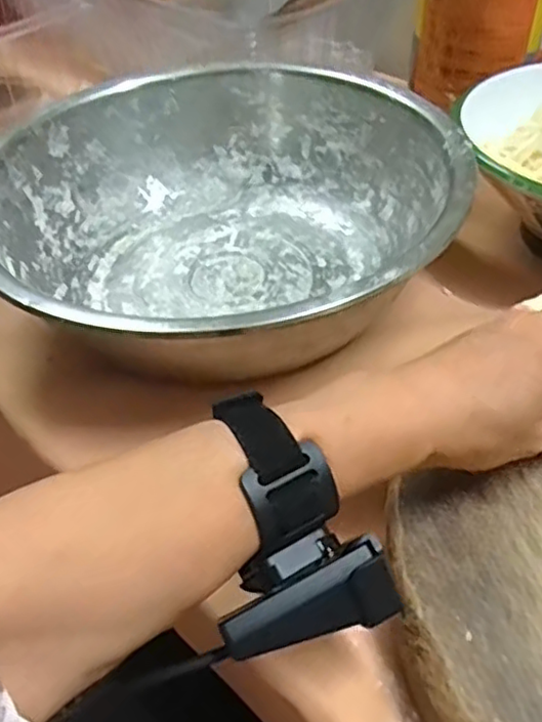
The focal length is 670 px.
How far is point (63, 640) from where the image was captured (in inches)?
8.55

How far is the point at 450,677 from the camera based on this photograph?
0.916 feet

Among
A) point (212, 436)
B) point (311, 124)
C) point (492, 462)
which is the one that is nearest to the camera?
point (212, 436)

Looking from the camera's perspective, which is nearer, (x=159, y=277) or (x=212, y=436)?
(x=212, y=436)

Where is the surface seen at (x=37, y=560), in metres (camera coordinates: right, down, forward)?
(-0.075, 0.064, 0.214)

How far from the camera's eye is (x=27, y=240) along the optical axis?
0.508 m

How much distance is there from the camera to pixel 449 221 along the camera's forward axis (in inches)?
15.72

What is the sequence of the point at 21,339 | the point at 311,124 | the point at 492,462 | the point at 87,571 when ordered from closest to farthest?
the point at 87,571 → the point at 492,462 → the point at 21,339 → the point at 311,124

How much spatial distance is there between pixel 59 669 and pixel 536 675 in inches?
7.51

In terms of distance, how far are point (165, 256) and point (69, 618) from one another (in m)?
0.390

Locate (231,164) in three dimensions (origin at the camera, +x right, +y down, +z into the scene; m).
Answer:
(-0.037, -0.181, 0.620)

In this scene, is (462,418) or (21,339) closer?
(462,418)

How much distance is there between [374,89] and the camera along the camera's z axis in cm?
54.1

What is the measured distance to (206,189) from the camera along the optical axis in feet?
2.046

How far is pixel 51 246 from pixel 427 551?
37.6cm

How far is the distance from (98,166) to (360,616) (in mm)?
447

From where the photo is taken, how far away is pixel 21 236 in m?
0.502

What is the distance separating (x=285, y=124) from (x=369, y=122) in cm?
7.9

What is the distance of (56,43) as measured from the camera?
2.425ft

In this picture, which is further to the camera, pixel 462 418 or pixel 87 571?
pixel 462 418

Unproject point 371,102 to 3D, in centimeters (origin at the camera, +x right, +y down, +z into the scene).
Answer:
(8.1, -21.0, 55.0)

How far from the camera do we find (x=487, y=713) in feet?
0.882

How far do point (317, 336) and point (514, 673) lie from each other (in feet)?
0.667
